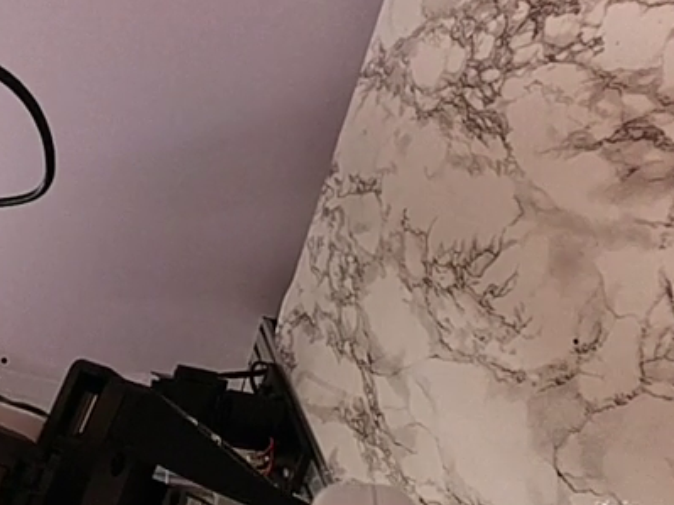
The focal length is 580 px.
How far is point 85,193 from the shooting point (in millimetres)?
690

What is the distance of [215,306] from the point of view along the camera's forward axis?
77.3cm

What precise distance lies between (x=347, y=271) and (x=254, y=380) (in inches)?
8.78

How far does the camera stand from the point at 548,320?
0.281 metres

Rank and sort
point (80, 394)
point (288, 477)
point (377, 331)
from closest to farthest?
point (80, 394) → point (377, 331) → point (288, 477)

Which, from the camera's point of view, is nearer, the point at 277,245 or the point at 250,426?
the point at 250,426

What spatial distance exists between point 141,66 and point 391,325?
1.522ft

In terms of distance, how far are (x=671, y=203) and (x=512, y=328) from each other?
0.115 m

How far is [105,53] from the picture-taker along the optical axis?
654 mm

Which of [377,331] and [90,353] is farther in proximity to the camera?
[90,353]

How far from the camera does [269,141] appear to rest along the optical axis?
73.6 centimetres

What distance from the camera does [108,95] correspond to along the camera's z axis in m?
0.669

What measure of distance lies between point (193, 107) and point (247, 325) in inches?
11.92

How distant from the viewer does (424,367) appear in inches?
15.03

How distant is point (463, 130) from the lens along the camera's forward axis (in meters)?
0.411

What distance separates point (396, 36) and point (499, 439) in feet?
1.477

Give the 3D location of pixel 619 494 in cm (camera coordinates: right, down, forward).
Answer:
(11.7, 9.9, 20.7)

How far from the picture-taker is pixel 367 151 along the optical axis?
0.590m

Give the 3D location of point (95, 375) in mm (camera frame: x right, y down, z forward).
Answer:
(-80, 41, 178)

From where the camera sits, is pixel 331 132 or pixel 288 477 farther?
pixel 331 132

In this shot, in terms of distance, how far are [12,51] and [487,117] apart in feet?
1.908

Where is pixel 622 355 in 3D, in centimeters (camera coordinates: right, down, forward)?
(12.3, 4.4, 22.9)

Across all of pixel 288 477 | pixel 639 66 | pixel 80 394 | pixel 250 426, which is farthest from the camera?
pixel 250 426
